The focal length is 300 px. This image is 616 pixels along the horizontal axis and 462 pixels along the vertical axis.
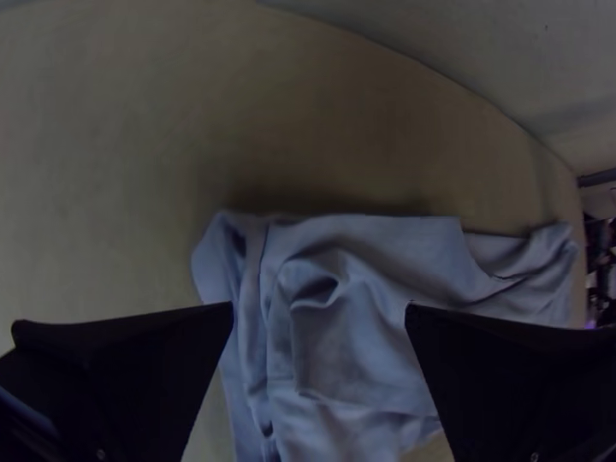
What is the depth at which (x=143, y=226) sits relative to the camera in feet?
0.519

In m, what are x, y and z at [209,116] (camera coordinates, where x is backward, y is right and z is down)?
(-0.184, -0.068, -0.078)

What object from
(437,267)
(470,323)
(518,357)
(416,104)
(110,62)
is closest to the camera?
(518,357)

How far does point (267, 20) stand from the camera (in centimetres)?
21.4

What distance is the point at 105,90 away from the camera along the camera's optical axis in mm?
152

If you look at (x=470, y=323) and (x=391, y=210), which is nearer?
(x=470, y=323)

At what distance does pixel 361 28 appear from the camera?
260mm

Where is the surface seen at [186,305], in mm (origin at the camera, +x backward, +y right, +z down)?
(-163, -73, 44)

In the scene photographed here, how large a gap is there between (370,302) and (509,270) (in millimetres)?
229

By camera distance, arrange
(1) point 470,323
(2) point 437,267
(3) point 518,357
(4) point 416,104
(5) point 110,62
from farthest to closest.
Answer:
1. (4) point 416,104
2. (2) point 437,267
3. (5) point 110,62
4. (1) point 470,323
5. (3) point 518,357

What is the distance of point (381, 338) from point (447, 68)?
0.335 m

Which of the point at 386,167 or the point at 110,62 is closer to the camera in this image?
the point at 110,62

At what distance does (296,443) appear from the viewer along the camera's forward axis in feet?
0.535

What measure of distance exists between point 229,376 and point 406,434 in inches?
6.52

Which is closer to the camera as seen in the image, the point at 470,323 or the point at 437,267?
the point at 470,323

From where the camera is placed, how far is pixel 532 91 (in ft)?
1.029

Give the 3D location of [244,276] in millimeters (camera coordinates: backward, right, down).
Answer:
(-164, -36, 26)

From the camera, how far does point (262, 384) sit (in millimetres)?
165

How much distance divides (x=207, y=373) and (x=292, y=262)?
9.6cm

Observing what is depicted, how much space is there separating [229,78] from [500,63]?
1.096 feet

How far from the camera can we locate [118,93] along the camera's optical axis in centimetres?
15.7

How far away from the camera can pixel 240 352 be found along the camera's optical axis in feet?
0.529

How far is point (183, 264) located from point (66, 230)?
8.2 centimetres
